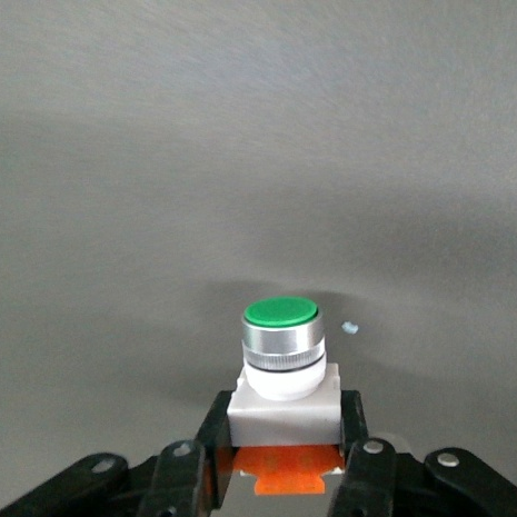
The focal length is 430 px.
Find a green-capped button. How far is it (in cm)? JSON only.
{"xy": [280, 311], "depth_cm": 13.9}
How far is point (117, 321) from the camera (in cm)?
18.5
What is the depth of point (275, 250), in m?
0.17
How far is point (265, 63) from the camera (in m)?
0.15
